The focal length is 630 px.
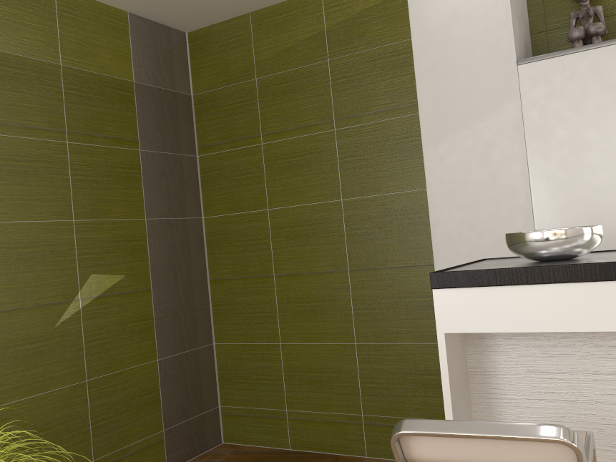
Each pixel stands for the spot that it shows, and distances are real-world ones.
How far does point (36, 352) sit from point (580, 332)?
243 cm

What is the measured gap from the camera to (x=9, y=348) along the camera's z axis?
295cm

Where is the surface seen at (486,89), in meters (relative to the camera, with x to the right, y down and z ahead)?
(0.92, -0.73, 3.27)

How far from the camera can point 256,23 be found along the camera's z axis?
397cm

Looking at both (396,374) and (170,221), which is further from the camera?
(170,221)

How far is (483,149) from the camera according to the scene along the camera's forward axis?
10.8 ft

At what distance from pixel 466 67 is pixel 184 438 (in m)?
2.72

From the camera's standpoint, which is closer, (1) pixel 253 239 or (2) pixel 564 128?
(2) pixel 564 128

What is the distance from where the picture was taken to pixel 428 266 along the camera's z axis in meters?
3.46

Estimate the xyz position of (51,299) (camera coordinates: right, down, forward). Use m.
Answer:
(-1.28, 0.34, 3.17)

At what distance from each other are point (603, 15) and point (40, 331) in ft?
10.8

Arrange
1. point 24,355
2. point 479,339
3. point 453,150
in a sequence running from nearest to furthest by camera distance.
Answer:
point 479,339, point 24,355, point 453,150

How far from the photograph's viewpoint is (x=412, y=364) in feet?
11.6

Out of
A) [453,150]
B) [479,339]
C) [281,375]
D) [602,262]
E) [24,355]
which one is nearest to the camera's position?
[602,262]

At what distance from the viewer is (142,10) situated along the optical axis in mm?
3797

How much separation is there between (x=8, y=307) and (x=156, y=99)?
1.60 metres

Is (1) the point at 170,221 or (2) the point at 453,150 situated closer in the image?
(2) the point at 453,150

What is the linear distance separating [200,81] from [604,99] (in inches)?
97.2

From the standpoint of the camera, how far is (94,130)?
350cm

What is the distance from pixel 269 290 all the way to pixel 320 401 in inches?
29.2

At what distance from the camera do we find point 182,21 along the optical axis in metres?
4.04

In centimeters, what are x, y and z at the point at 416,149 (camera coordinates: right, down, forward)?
(59, -45, 347)

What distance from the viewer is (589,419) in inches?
79.3
